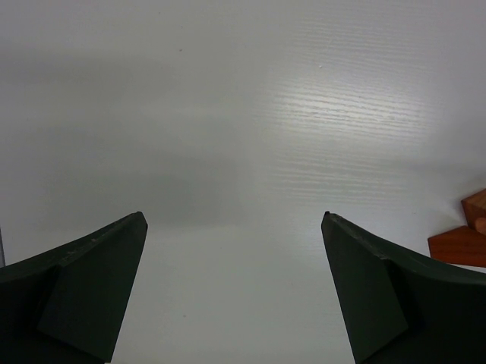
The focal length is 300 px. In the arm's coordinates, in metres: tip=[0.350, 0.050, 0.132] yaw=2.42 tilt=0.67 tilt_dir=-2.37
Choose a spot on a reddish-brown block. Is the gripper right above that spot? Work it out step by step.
Reddish-brown block: pixel (473, 204)
Spot straight below the gripper: (229, 175)
Error right in the picture ≈ 0.230 m
Error up in the picture ≈ -0.030 m
Picture right, in the arm's axes = (cos(yaw), sin(yaw)) = (cos(2.42), sin(2.42)) = (-0.751, 0.661)
Picture up, in the arm's axes = (-sin(yaw), cos(yaw)) = (-0.661, -0.751)
Move = error right * picture right + error up * picture up = 0.230 * (-0.751, 0.661) + (-0.030) * (-0.661, -0.751) = (-0.153, 0.175) m
Target = tip + move = (0.350, 0.050) + (-0.153, 0.175) = (0.197, 0.225) m
Length of the move = sqrt((-0.153)^2 + 0.175^2) = 0.232 m
Lined up (within 0.02 m)? 0.232 >= 0.02, so no
